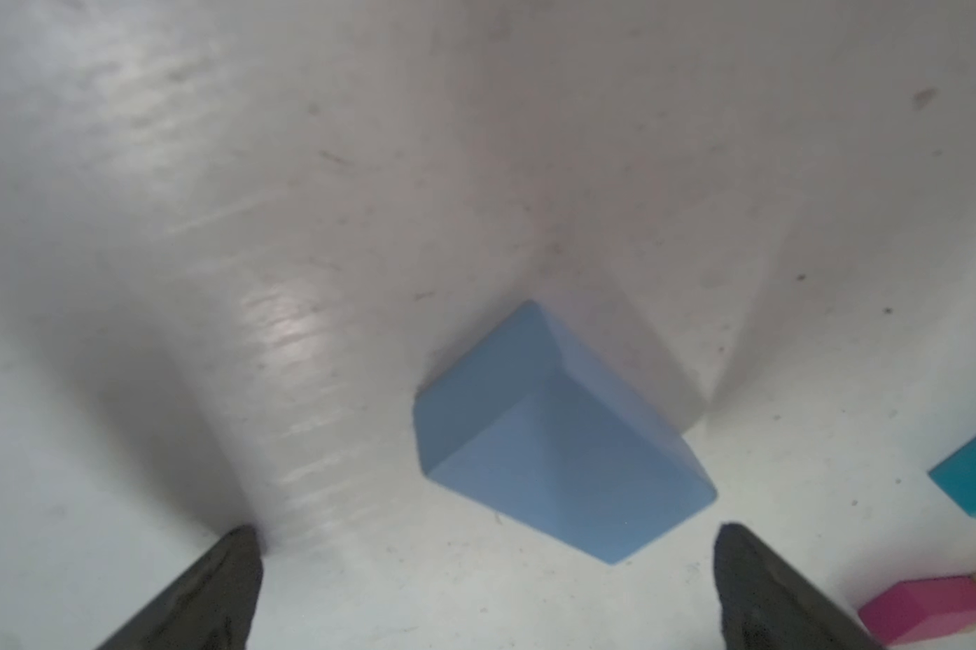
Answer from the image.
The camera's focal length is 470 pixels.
[request] Would the claim 'the red rectangular block at <928, 609> sits to the left of the light blue rectangular block at <540, 436> from the camera's view' be a mistake? Return JSON.
[reply] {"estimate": "yes"}
[request] After a left-right flip of the image, is the light blue rectangular block at <540, 436> to the left or right of the red rectangular block at <928, 609>? Return JSON.
[reply] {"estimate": "right"}
[request] A robot reported the red rectangular block at <928, 609> as the more distant object compared with the light blue rectangular block at <540, 436>. Was that report accurate? Return JSON.
[reply] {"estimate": "yes"}
